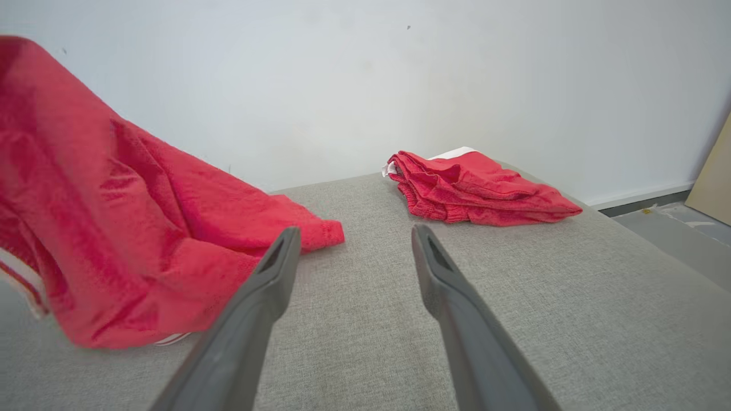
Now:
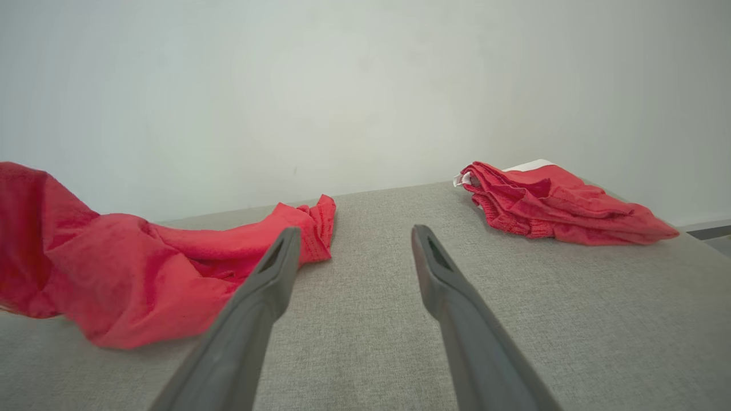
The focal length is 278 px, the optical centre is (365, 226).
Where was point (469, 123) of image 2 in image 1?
[403, 113]
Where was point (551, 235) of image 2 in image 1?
[467, 219]
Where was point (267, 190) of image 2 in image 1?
hidden
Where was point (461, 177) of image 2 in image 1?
[387, 167]
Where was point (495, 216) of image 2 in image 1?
[415, 203]
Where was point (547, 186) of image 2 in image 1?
[457, 172]
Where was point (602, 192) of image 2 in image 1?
[517, 175]
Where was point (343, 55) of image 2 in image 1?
[267, 44]
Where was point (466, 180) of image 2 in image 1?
[391, 170]
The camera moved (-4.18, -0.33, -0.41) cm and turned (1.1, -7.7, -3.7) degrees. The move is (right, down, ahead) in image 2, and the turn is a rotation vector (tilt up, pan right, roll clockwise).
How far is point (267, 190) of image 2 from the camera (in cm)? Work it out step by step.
Same point in image 1: hidden, so can't triangulate
Depth ≈ 59.9 cm
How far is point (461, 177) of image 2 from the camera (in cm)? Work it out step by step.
Same point in image 1: (387, 167)
Lens distortion: small
Without the rotation = (387, 167) rotated by (-1.1, 7.7, 3.7) degrees = (429, 174)
Parallax in x = 429 - 461 = -32 px
Pixels from centre = 429 - 365 = 64 px
Depth = (focal length × move right - pixels from centre × move ahead) / parallax = (278 × (-4.18) - 64 × (-0.41)) / (-32) = (-1162.04 - (-26.24)) / (-32) = -1135.8 / (-32) = 35.5 cm
